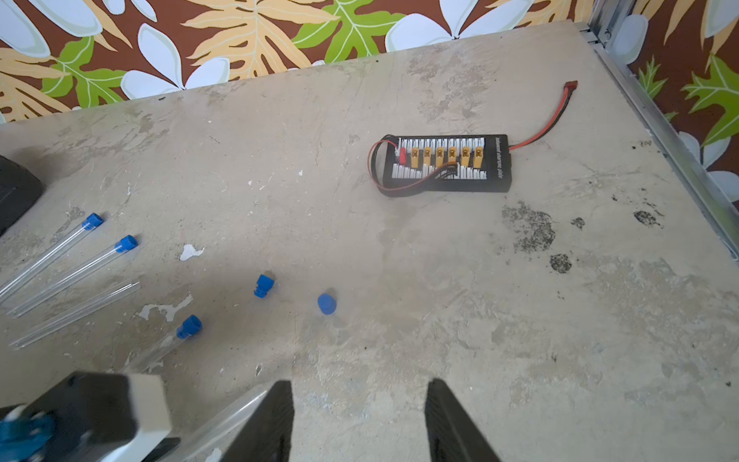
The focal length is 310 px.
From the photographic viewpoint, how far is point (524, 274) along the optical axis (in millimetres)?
300

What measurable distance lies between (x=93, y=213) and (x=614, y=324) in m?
0.60

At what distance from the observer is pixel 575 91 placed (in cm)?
40.3

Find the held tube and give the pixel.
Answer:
(228, 419)

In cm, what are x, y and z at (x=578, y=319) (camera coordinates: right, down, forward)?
(17.9, 7.1, 27.6)

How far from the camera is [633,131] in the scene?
36.0 centimetres

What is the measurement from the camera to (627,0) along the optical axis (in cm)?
45.6

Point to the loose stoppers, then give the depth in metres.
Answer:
(265, 285), 0.319 metres

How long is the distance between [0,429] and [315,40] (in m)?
0.54

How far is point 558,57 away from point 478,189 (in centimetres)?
25.3

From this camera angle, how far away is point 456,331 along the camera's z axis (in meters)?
0.28

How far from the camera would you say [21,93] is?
554 millimetres

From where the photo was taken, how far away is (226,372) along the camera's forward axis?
0.966ft

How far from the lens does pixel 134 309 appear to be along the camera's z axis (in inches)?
13.43

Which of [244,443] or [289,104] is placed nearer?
[244,443]

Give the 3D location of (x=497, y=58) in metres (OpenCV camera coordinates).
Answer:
(0.187, -0.238, 0.458)

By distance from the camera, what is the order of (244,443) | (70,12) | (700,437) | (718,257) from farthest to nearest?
(70,12) > (718,257) > (700,437) > (244,443)

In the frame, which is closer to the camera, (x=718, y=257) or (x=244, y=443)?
(x=244, y=443)

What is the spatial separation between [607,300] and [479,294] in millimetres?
105
